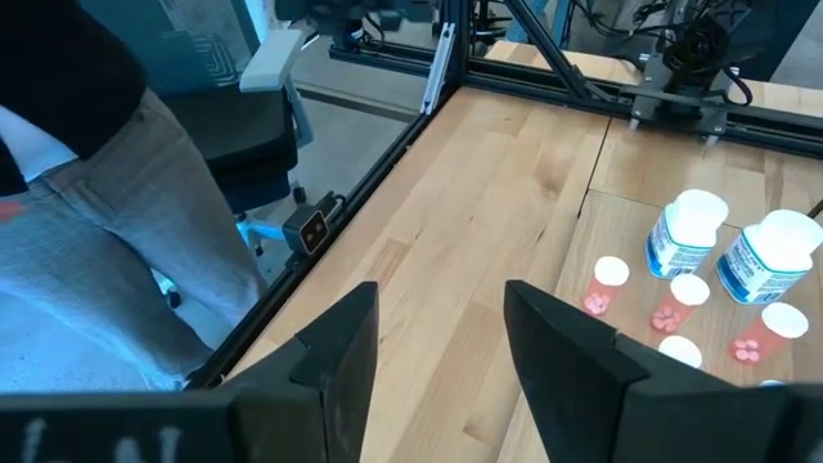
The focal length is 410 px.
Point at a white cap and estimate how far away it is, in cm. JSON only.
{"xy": [610, 268], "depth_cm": 35.2}
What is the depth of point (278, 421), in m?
0.04
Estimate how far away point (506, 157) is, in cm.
62.1
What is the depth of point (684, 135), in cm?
62.8
